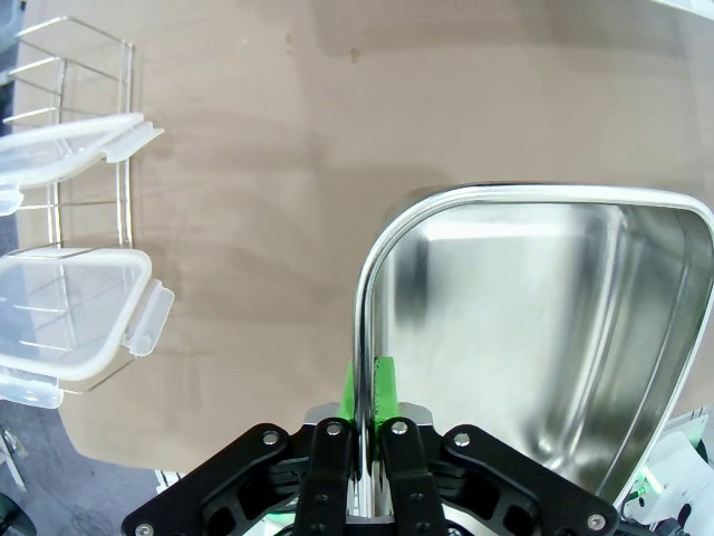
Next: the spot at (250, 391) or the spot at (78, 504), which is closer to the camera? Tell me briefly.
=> The spot at (250, 391) is closer.
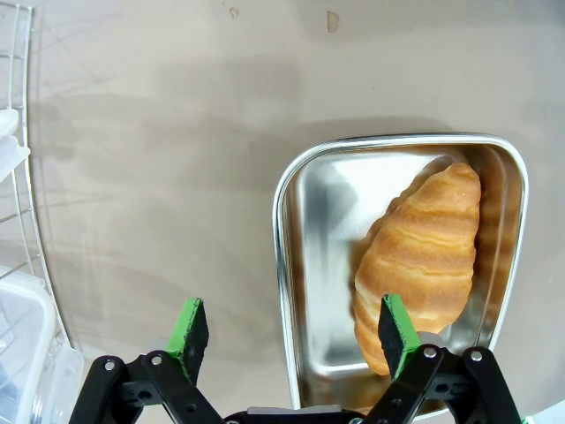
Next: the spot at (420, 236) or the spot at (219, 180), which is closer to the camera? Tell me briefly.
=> The spot at (420, 236) is closer.
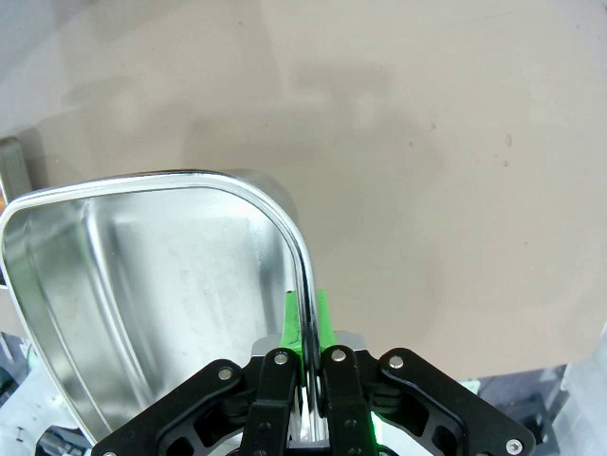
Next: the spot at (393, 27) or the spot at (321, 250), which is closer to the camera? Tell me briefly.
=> The spot at (393, 27) is closer.
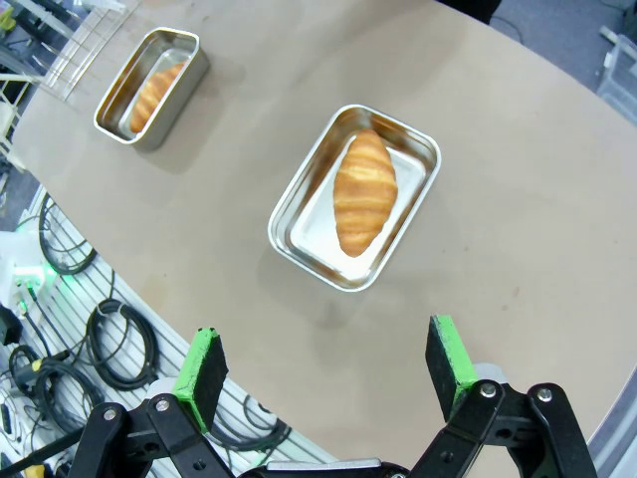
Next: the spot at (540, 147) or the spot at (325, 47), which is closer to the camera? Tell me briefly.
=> The spot at (540, 147) is closer.
